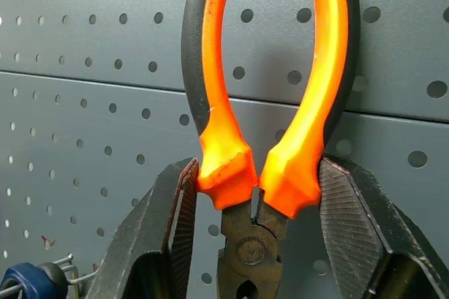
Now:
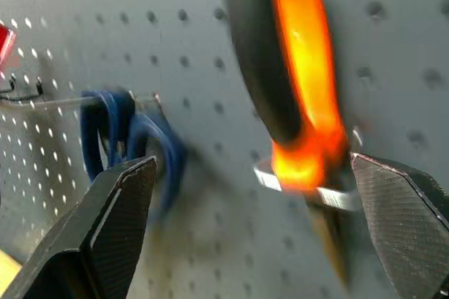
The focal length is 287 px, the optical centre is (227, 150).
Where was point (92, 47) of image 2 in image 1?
[45, 164]
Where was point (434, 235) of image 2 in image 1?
on the gripper
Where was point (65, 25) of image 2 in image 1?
[21, 135]
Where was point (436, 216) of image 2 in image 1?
on the gripper
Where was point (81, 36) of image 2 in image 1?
[36, 151]
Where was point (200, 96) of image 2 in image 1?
hidden
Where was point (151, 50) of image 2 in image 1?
[105, 184]
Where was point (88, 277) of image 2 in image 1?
on the gripper
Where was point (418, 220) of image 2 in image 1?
on the gripper
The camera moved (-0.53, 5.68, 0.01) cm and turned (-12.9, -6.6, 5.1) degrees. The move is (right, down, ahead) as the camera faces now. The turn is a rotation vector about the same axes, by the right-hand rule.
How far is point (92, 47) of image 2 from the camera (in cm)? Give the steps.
Same point in image 1: (45, 164)
Lens distortion: small
With the camera's turn undone = (45, 164) rotated by (12.9, 6.6, -5.1) degrees = (86, 114)
Parallax in y = 114 - 47 = 67 px
Pixels from centre = 114 - 150 = -36 px
Depth = (focal length * move down - pixels from centre * move ahead) / parallax = (287 * 5.68 - (-36) * 0.01) / 67 = (1630.16 - (-0.36)) / 67 = 1630.52 / 67 = 24.3 cm
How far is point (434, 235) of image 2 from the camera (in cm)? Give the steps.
Same point in image 1: it moves with the camera, so can't triangulate
Depth by eye ≈ 6.3 cm
